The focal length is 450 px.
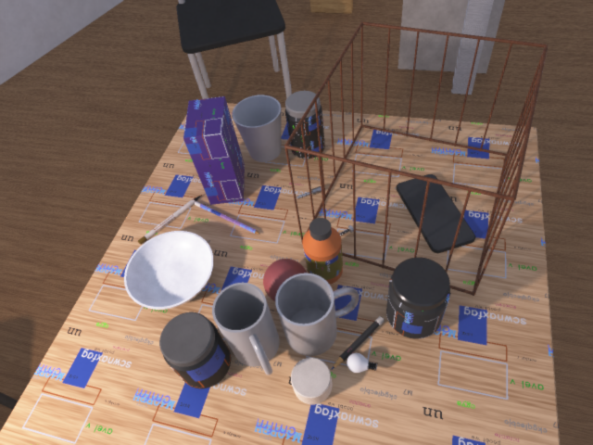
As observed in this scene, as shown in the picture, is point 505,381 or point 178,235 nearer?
point 505,381

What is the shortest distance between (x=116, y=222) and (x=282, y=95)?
3.367ft

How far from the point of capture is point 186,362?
544 millimetres

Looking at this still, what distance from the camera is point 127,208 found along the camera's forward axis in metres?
1.97

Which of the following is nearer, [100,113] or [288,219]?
[288,219]

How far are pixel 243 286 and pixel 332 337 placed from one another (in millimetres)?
143

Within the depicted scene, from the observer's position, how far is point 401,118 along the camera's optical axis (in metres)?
0.90

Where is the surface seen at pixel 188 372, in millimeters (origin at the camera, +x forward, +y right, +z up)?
(560, -133, -185)

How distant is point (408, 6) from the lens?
2.08 meters

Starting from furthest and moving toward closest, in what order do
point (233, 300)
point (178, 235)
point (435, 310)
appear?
point (178, 235)
point (233, 300)
point (435, 310)

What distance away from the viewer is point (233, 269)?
729 millimetres

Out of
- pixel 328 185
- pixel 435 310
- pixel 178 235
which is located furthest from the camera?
pixel 328 185

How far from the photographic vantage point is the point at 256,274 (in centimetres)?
71.8

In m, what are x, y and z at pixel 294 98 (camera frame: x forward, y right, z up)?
(0.791, -0.004, 0.216)

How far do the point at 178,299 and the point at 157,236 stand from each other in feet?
0.38

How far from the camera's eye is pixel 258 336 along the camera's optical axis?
565 millimetres

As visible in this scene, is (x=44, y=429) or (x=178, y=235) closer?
(x=44, y=429)

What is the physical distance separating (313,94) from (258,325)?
17.09 inches

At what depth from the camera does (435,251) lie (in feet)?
2.30

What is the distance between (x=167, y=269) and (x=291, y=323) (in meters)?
0.28

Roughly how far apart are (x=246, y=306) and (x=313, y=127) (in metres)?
0.34

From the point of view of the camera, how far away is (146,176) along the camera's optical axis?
2077mm

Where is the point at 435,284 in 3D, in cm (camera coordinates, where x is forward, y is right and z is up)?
(56.4, 17.2, -7.7)
